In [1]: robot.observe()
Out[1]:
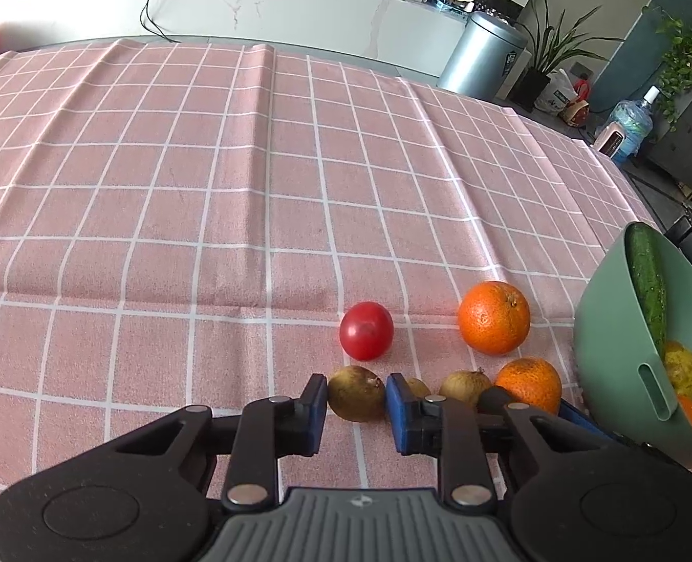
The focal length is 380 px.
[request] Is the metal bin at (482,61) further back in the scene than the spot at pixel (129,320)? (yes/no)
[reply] Yes
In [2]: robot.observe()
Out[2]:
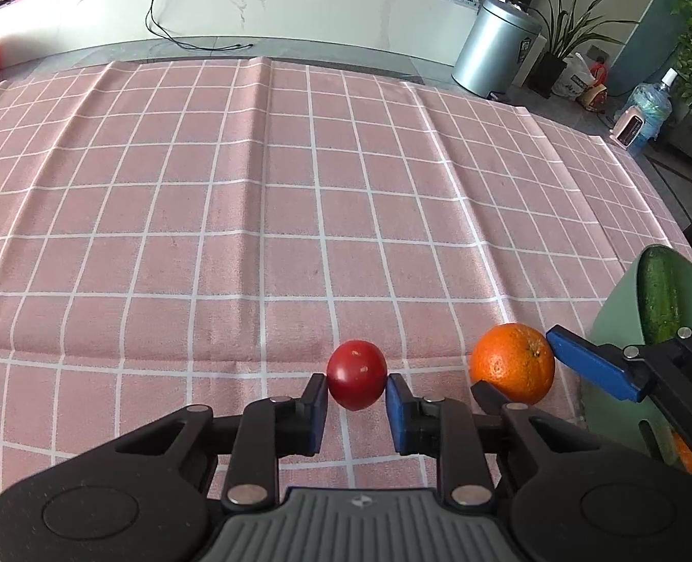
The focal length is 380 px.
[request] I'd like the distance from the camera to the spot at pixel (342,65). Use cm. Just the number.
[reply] 122.4
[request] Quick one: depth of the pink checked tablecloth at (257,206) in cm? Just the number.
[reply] 24.3
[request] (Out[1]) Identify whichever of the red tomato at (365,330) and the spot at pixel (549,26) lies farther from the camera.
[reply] spot at pixel (549,26)
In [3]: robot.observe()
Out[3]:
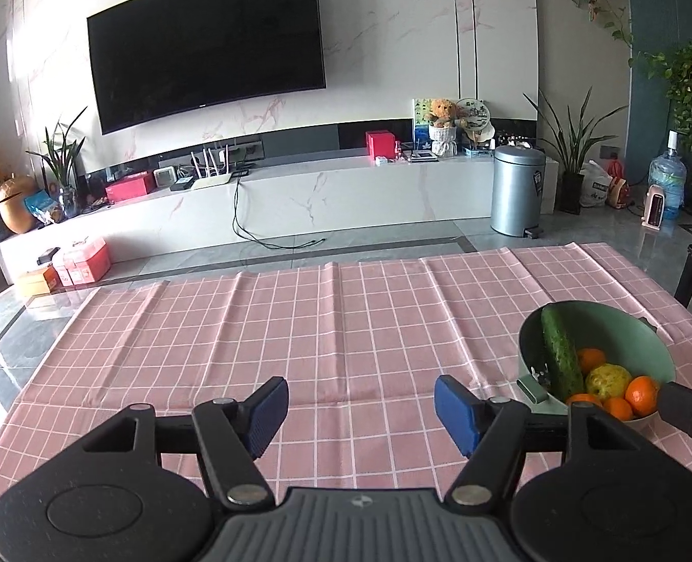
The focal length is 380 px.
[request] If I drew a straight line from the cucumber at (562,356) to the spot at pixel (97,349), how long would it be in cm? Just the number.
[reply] 67.4
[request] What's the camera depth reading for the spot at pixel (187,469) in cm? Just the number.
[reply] 34.6
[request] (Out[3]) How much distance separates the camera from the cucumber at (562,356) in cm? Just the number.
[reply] 35.4
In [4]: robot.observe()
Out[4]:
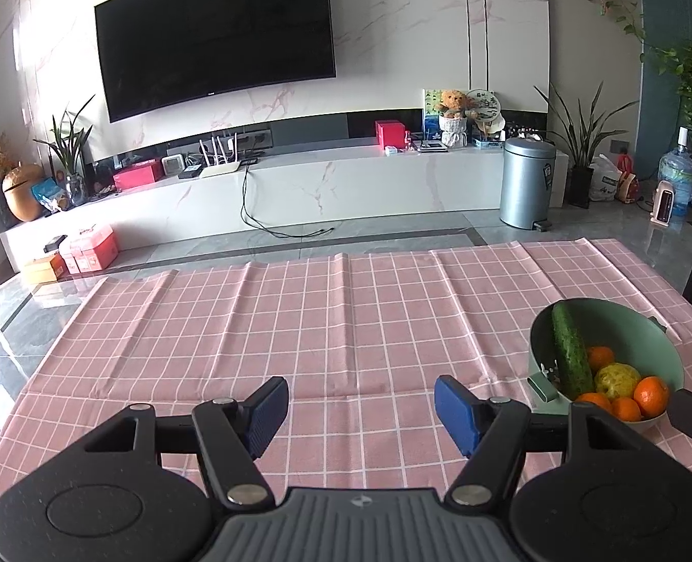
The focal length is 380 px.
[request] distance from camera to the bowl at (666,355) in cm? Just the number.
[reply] 31.7
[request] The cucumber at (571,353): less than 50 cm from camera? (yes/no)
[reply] Yes
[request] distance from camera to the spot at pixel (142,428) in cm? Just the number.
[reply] 7.8
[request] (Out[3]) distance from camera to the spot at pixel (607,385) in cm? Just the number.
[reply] 32.0
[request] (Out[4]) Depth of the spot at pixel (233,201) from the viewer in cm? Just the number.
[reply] 174.9
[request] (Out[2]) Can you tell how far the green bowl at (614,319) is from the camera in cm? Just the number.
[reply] 18.3
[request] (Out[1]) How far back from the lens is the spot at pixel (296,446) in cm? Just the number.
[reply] 9.5
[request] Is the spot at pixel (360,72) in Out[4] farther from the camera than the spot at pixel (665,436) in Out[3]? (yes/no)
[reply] Yes
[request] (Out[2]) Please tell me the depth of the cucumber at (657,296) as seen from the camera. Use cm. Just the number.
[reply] 18.1
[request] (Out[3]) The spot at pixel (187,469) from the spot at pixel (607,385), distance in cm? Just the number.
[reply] 45.3
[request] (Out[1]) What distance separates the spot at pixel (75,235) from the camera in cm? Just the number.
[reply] 17.7
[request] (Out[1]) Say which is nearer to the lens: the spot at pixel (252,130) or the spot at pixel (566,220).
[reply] spot at pixel (252,130)
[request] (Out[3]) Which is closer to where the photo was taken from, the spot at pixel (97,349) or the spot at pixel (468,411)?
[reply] spot at pixel (468,411)
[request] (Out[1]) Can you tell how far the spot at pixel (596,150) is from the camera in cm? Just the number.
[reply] 53.1
